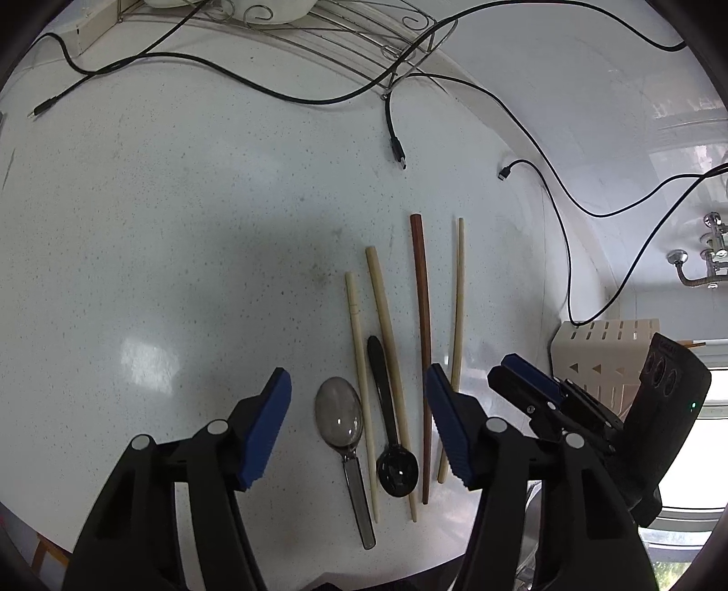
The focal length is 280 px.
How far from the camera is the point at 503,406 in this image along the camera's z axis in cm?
26.0

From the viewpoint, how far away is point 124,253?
11.7 centimetres

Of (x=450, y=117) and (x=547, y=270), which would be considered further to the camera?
(x=547, y=270)

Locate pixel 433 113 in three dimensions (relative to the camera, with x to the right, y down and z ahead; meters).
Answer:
(0.075, -0.197, 0.232)

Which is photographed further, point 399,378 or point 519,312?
point 519,312

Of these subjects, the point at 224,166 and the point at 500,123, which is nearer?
the point at 224,166

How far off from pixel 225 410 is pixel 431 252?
0.19 metres

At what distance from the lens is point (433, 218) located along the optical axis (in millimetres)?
219

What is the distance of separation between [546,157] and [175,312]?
1.536ft

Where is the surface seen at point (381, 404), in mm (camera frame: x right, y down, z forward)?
(15, 71, 191)

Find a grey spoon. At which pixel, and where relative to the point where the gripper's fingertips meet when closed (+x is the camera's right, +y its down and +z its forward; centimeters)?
[340, 420], offset (-1.3, 4.2, 4.4)

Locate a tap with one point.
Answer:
(708, 262)

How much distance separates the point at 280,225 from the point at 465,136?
0.23 m

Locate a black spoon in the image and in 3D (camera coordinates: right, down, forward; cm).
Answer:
(387, 423), at (2.0, 8.6, 19.1)

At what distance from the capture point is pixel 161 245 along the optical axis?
0.13 meters

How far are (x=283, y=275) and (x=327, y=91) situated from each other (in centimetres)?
15.7

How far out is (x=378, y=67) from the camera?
197mm

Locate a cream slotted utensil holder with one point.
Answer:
(605, 358)

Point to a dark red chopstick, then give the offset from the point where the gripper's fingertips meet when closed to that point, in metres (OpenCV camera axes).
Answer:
[422,328], offset (0.049, -0.017, 0.083)

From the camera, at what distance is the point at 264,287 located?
0.16m

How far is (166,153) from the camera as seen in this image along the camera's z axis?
0.13m

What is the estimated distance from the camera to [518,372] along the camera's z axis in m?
0.18

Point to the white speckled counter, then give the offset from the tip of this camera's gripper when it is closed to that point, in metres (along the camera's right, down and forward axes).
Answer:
(181,254), offset (-0.102, -0.064, 0.005)
